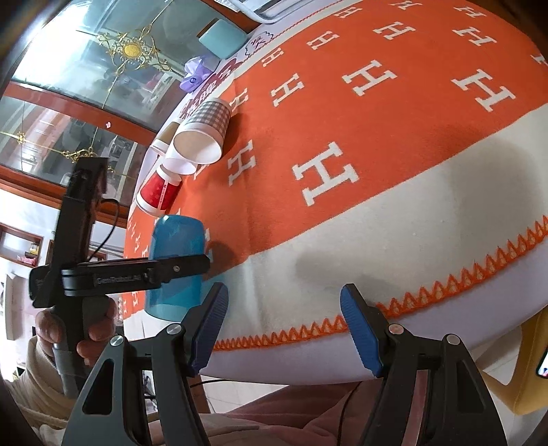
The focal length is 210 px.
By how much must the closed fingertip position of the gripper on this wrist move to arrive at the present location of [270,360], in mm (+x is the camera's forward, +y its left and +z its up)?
(25, 11, -68)

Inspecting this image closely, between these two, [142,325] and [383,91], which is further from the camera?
[142,325]

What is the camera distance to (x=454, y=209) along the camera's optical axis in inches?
3.78

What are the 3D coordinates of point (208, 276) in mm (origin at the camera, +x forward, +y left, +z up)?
(230, 86, -46)

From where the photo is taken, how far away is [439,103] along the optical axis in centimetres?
10.6

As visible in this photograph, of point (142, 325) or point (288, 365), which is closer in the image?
point (288, 365)

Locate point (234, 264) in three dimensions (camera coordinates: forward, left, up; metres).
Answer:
(0.205, 0.049, -0.028)

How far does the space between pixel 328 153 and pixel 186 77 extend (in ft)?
2.35

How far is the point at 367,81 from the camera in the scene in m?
0.15

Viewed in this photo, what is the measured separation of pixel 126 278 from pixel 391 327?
0.17 meters

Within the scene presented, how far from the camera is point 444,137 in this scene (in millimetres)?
104

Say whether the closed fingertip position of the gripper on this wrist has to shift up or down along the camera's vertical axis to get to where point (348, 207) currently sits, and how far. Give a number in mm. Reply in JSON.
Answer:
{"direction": "up", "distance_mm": 57}

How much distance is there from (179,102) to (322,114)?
85.0 cm

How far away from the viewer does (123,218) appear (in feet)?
3.94

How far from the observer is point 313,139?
0.18 metres

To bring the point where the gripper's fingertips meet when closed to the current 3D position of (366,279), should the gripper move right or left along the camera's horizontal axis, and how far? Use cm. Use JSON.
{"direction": "right", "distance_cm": 5.2}

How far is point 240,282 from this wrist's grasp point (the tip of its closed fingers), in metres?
0.08

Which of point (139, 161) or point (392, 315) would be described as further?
point (139, 161)

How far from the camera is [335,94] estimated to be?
0.17m

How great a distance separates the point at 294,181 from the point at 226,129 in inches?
6.53

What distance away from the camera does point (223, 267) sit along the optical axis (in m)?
0.21

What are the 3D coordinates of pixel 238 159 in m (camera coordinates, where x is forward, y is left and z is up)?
(0.243, 0.054, 0.094)

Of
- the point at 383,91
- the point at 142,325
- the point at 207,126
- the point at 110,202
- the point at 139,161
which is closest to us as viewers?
the point at 383,91

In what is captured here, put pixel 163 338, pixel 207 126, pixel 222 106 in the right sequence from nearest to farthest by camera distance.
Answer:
pixel 163 338
pixel 207 126
pixel 222 106

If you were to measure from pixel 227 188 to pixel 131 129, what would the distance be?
2.913ft

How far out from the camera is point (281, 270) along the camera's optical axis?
0.17 m

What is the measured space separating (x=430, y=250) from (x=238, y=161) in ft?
0.73
